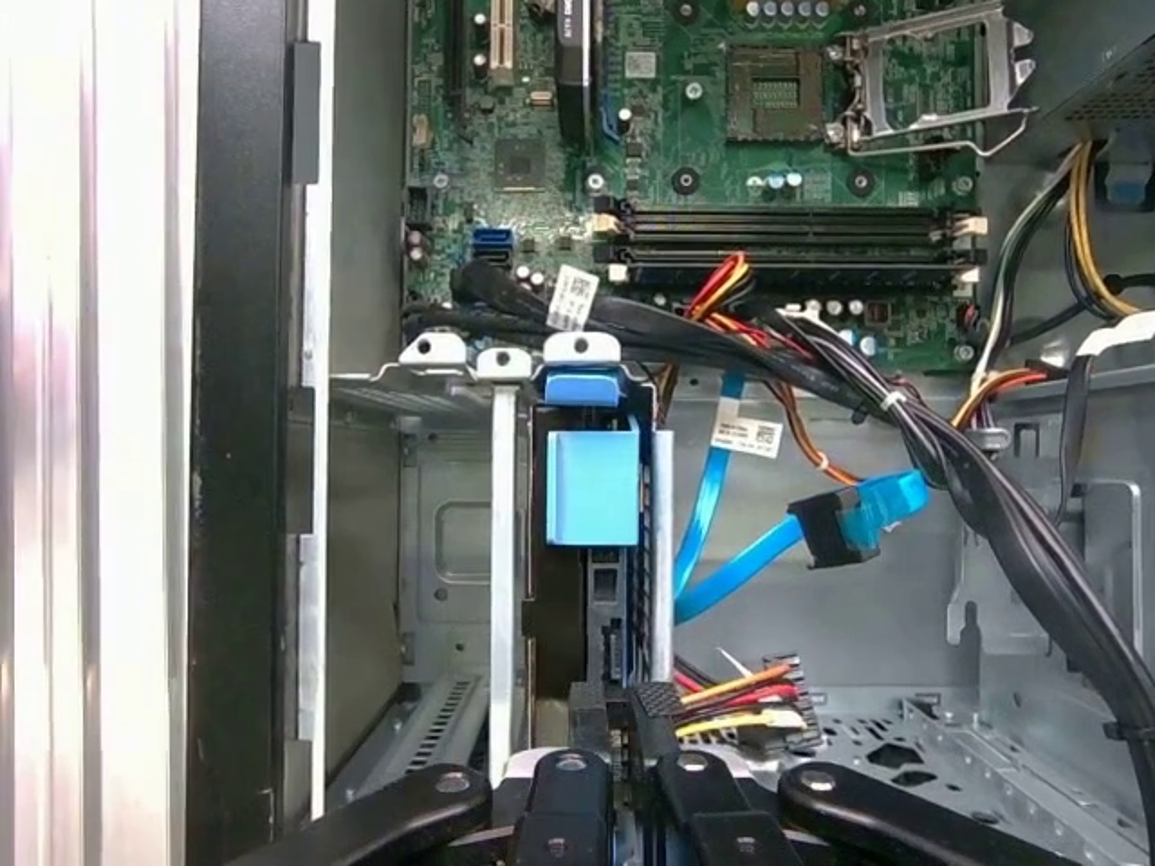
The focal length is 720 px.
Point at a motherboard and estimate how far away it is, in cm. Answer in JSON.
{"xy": [632, 143], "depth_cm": 30.4}
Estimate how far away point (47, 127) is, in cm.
32.8
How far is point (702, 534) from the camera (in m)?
0.255
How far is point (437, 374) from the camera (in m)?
0.173
